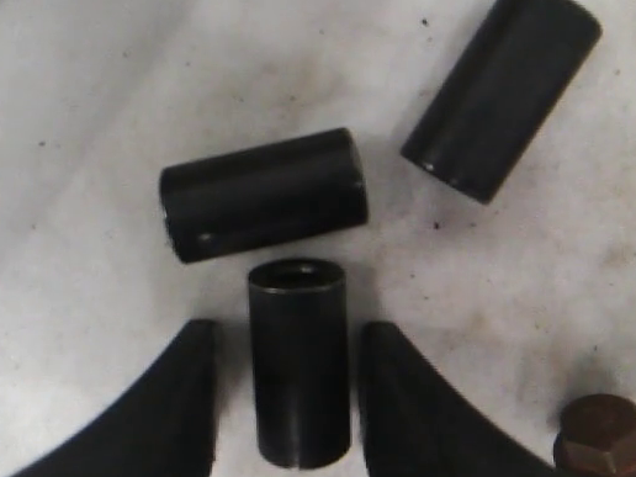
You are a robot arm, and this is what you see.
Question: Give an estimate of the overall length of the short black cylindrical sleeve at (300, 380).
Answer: Approximately 3.7 cm.

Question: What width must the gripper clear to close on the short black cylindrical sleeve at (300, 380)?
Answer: Approximately 1.7 cm.

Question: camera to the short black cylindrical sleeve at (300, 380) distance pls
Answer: Approximately 10.7 cm.

